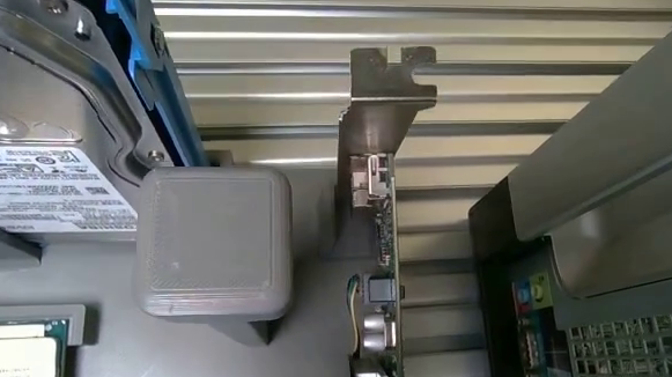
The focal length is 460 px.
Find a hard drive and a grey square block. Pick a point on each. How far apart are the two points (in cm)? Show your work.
Hard drive: pixel (41, 101), depth ≈ 10.3 cm
Grey square block: pixel (214, 243), depth ≈ 8.3 cm
Offset in the image plane ≈ 5.6 cm
Depth offset = 10.3 - 8.3 = 2.0 cm
Distance = √(offset in the image plane² + depth offset²) = √(5.6² + 2.0²) = 5.9 cm
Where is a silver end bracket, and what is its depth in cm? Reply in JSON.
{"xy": [389, 101], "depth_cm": 11.3}
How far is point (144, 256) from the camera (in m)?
0.08
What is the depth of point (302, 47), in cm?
26.5
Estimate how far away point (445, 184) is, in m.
0.25
